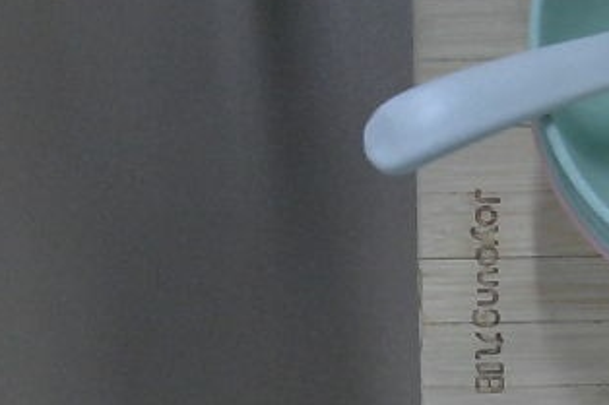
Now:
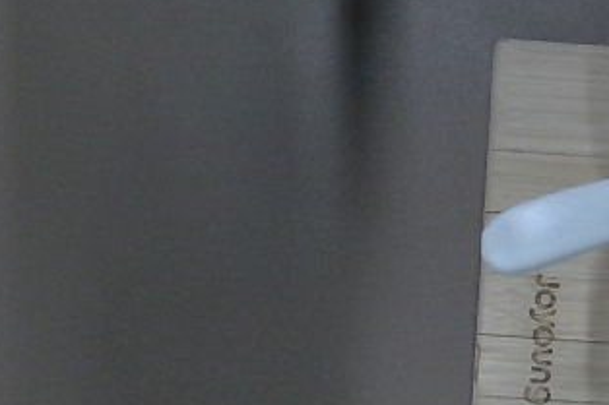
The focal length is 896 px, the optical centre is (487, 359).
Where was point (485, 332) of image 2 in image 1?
[426, 256]
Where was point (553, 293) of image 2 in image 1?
[494, 209]
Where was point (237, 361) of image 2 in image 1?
[175, 308]
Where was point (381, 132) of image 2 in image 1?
[301, 55]
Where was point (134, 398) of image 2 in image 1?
[75, 354]
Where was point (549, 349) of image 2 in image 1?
[495, 269]
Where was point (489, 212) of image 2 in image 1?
hidden
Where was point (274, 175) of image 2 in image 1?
[195, 110]
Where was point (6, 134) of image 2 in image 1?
out of view
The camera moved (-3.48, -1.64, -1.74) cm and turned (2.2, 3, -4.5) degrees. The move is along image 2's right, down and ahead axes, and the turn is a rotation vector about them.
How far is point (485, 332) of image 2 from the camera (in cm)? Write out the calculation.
Same point in image 1: (426, 256)
Lens distortion: small
Corrected for the turn = (426, 256) rotated by (-2.2, -3, 4.5) degrees = (386, 284)
Shift in x = 386 − 485 = -99 px
Pixels from centre = 386 − 487 = -101 px
Depth = (focal length × move right − pixels from centre × move ahead) ÷ shift = (896 × (-3.48) − (-101) × (-1.74)) ÷ (-99) = (-3118.08 − 175.74) ÷ (-99) = -3293.82 ÷ (-99) = 33.3 cm
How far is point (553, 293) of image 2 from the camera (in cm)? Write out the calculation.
Same point in image 1: (494, 209)
Lens distortion: small
Corrected for the turn = (494, 209) rotated by (-2.2, -3, 4.5) degrees = (458, 243)
Shift in x = 458 − 553 = -95 px
Pixels from centre = 458 − 487 = -29 px
Depth = (focal length × move right − pixels from centre × move ahead) ÷ shift = (896 × (-3.48) − (-29) × (-1.74)) ÷ (-95) = (-3118.08 − 50.46) ÷ (-95) = -3168.54 ÷ (-95) = 33.4 cm
